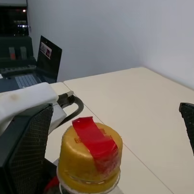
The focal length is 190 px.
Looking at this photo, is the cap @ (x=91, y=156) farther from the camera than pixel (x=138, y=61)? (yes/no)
No.

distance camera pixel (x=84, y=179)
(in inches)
3.2 in.

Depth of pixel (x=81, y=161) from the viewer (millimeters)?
79 mm.

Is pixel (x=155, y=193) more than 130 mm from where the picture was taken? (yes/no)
Yes.

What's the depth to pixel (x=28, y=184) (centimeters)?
7.0 cm.

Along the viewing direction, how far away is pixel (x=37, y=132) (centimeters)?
7.8 cm.

